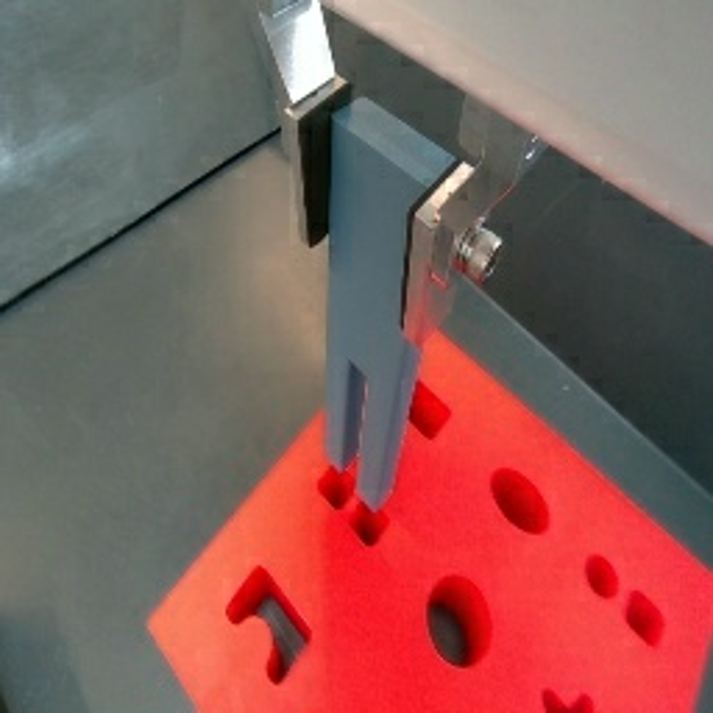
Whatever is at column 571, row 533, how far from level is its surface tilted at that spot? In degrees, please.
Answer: 0°
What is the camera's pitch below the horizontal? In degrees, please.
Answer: 54°
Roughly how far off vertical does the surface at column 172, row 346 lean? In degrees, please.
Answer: 90°
